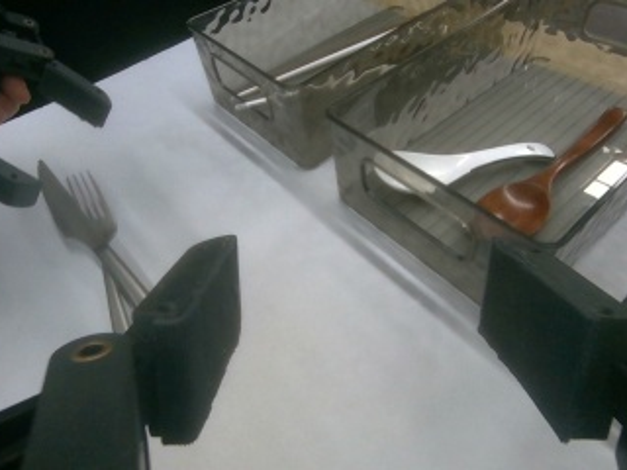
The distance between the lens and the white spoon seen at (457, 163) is 11.8 inches.
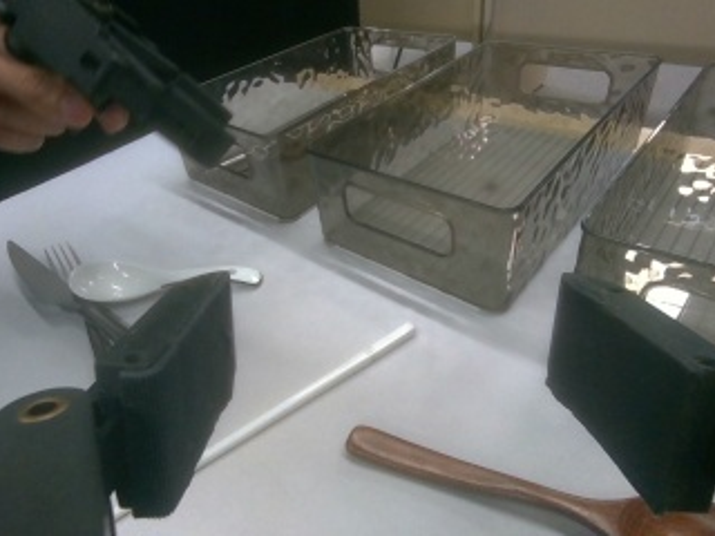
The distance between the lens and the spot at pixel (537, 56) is 17.6 inches.
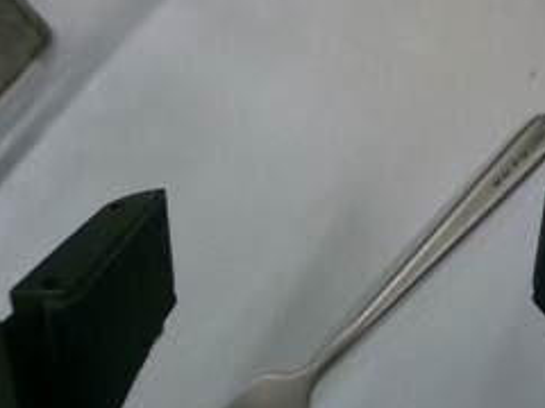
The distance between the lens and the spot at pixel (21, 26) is 7.3 inches.
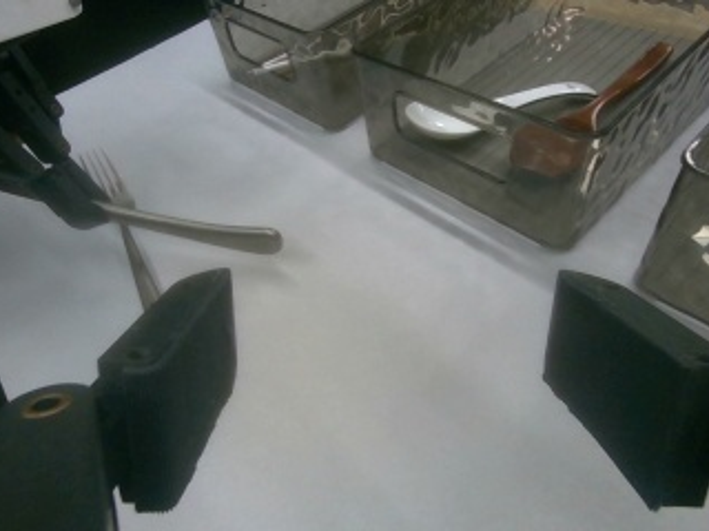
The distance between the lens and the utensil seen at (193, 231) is 11.2 inches.
